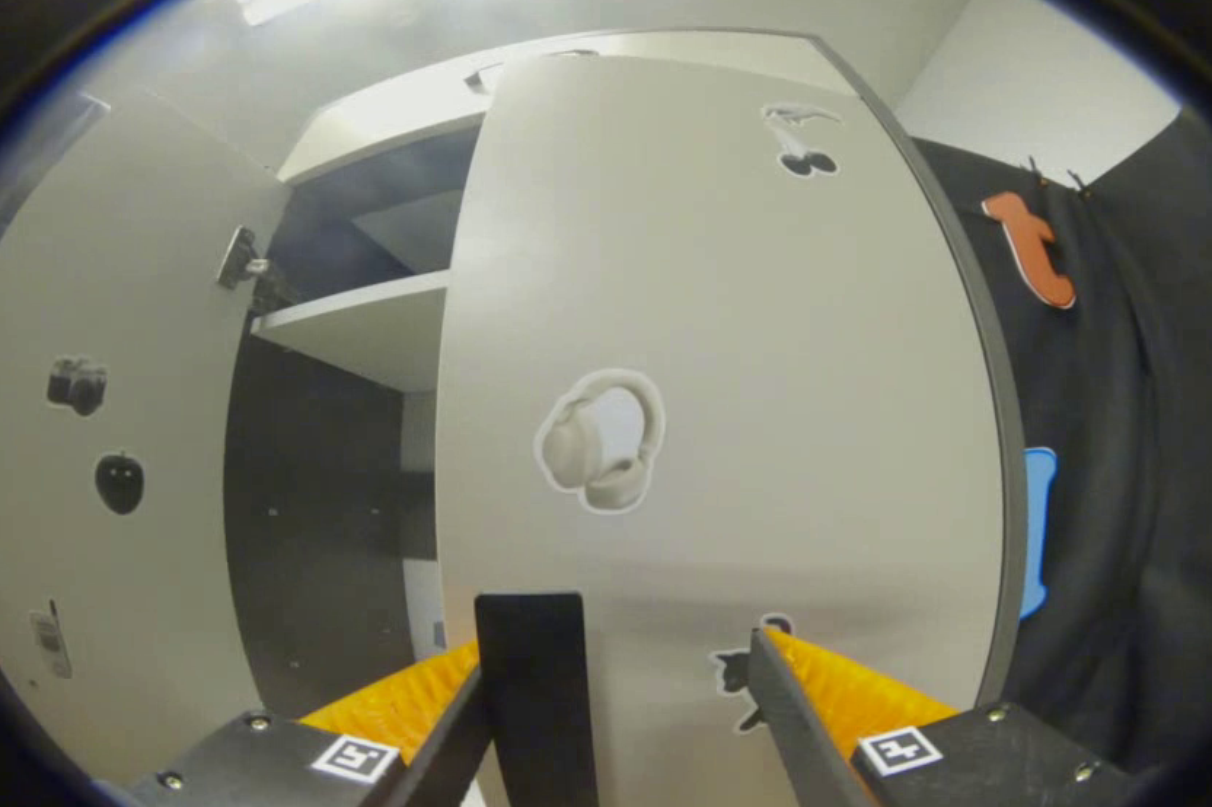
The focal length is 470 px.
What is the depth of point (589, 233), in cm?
19.2
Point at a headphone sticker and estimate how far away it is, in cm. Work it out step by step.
Location: (587, 472)
Edges: (544, 421), (656, 454)
Apparent span = sqrt((656 - 544)**2 + (454 - 421)**2) = 117 px
Actual span ~ 4.6 cm
Depth = focal length * actual span / apparent span = 470 * 4.6 / 117 = 18.5 cm
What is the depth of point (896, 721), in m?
0.077
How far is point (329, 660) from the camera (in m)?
0.331
